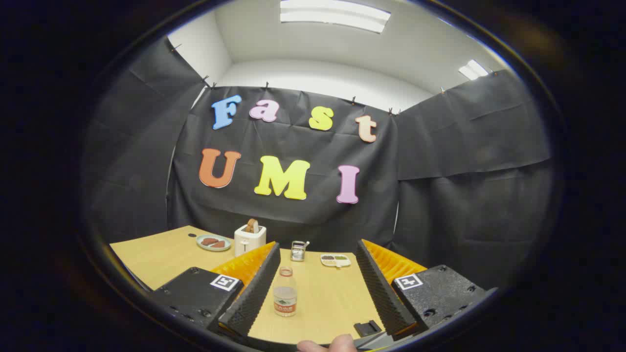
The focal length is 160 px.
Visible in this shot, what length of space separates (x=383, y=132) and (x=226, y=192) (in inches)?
52.14

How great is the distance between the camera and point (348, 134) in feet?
3.908

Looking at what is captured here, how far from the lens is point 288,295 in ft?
0.939

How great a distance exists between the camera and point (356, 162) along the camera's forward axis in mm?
1121

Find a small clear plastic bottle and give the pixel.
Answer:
(284,293)

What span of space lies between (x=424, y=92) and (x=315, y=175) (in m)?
2.580

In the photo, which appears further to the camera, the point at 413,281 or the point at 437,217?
the point at 437,217

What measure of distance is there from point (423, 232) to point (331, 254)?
60.3cm

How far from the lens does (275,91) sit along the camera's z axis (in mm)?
1225

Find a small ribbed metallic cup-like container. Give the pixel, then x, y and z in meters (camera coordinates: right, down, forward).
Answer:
(298, 251), at (-0.101, 0.400, 0.738)

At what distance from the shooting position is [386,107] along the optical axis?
1381 mm

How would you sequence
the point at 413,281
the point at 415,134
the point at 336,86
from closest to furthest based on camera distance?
the point at 413,281 → the point at 415,134 → the point at 336,86

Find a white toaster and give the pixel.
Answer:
[249, 238]

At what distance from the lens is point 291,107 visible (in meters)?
1.200

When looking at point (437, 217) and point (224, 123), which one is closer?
point (437, 217)

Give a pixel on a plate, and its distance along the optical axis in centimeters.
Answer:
(213, 242), 68.3 centimeters

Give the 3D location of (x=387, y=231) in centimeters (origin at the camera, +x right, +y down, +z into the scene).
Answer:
(51.0, 41.3, 105.2)

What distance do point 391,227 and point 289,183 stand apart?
81.5 centimetres

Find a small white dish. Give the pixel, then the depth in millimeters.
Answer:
(335, 260), 733 millimeters

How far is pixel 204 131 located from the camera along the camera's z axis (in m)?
1.055

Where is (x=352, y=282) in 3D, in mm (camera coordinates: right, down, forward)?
(143, 479, 533)

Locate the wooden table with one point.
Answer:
[161,254]

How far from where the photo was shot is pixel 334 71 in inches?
63.04
